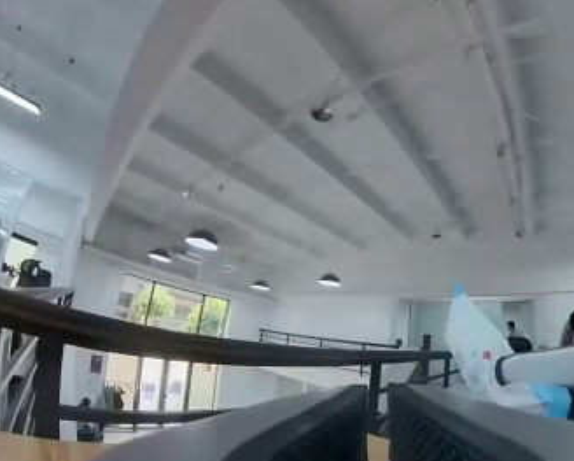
Input: How far from the camera would you say the spot at 426,246 is? I need it in metres. A rough figure will do.
Output: 5.9
Input: Compare the spot at 401,148 with the spot at 377,293: which one is closer to the camera?
Output: spot at 401,148
Input: Depth estimate for the spot at 403,85, please. I need it in metres. A rough figure will do.
Output: 2.6
Input: What's the range from the camera to the spot at 191,123? I need it in metres. A rough figure will do.
Output: 4.3
Input: does the spot at 301,230 exceed 4 m in distance from the camera
Output: Yes
